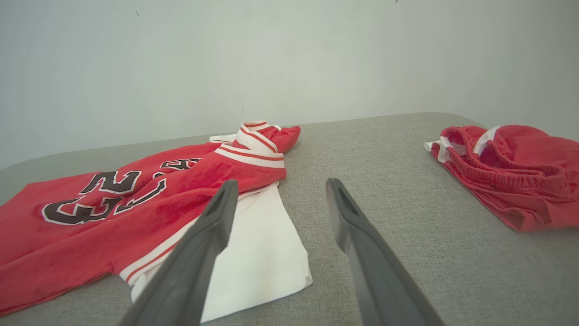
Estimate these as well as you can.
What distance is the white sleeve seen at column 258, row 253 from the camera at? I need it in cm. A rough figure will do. 19 cm.
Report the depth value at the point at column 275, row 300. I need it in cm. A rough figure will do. 16 cm.
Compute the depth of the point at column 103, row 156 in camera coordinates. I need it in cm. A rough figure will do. 40 cm.
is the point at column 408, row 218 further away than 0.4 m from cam Nope.
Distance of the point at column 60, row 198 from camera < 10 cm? Nope.
